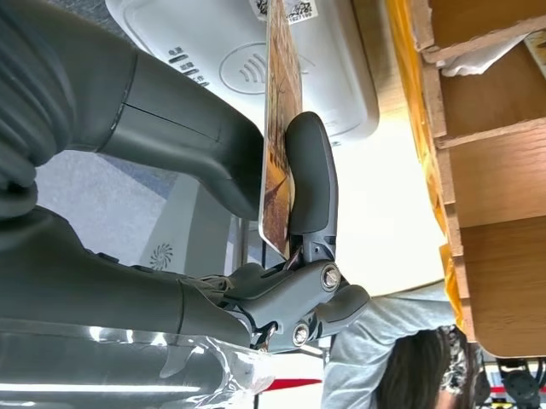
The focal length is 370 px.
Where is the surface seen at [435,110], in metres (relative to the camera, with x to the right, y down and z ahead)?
(0.045, -0.026, 0.099)

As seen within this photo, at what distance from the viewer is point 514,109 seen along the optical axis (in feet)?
0.326

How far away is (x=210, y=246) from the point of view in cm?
125.5

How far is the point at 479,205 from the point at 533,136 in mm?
41

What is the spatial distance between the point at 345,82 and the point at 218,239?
1170mm

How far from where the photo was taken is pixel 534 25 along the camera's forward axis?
0.273 feet

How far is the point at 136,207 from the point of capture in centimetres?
211.5

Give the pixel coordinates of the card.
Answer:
[279,129]

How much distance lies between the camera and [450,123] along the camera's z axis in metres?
0.105

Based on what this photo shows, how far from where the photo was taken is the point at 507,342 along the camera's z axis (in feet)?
0.508

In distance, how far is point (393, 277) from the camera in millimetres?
551

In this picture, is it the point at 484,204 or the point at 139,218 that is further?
the point at 139,218

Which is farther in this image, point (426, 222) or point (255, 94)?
point (426, 222)

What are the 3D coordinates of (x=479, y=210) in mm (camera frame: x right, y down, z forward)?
(101, 3, 174)

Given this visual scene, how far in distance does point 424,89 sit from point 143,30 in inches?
4.40

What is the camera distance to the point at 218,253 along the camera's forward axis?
128.7cm

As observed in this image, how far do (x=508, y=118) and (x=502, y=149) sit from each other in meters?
0.059

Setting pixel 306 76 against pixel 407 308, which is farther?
pixel 407 308
